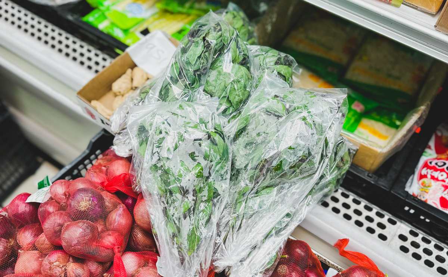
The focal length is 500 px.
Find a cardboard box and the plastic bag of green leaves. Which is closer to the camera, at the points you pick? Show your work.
Cardboard box: at (108, 78), depth ~ 103.8 cm
Plastic bag of green leaves: at (274, 171), depth ~ 77.2 cm
Depths: 77.2 < 103.8
Closer to the camera: plastic bag of green leaves
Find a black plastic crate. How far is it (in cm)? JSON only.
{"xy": [86, 156], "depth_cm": 95.2}
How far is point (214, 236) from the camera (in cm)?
76.8
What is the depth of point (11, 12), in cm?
119.3
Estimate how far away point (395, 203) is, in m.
0.935
